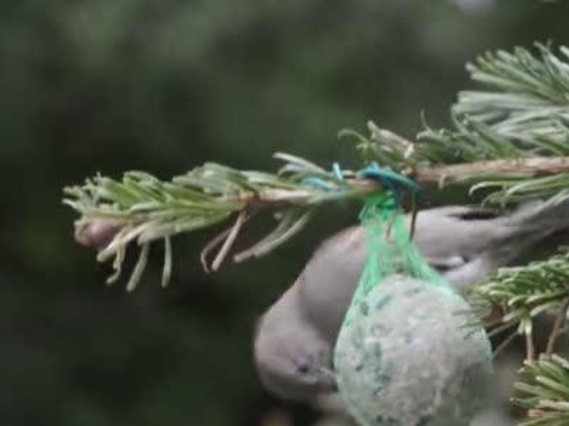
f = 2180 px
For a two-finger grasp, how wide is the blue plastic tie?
0.6 cm
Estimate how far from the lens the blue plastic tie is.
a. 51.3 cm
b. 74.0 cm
b
